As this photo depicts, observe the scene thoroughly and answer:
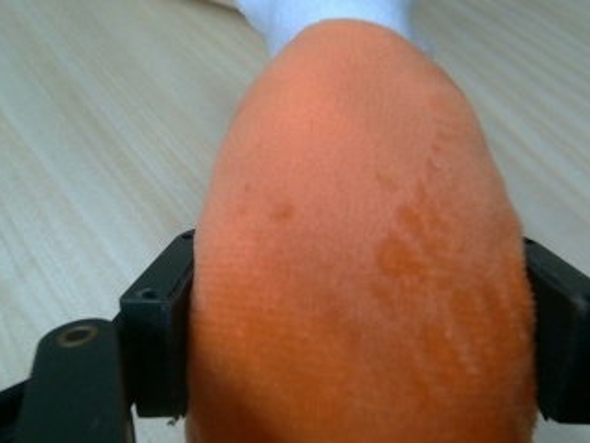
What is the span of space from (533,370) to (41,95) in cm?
20.8

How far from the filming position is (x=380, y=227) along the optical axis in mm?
63

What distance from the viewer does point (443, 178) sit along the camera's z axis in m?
0.067

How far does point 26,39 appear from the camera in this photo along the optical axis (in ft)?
0.633

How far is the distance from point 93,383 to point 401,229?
0.162 ft

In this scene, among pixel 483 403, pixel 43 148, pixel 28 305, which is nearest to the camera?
pixel 483 403

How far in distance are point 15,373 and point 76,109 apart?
10.7cm

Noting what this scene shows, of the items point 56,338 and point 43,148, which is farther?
point 43,148

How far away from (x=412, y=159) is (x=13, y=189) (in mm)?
167

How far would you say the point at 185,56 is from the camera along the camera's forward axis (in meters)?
0.183

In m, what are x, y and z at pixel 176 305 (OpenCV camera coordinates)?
(-0.020, 0.014, 0.068)

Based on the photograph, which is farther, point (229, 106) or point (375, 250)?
point (229, 106)

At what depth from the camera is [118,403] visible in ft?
0.171

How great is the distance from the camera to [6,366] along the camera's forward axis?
14.3 centimetres

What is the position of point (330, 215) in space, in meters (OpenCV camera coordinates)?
(0.006, -0.001, 0.064)

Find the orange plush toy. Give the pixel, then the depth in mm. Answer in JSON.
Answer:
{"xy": [354, 250], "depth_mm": 62}

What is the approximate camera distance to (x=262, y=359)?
0.062m

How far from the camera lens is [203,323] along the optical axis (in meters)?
0.068
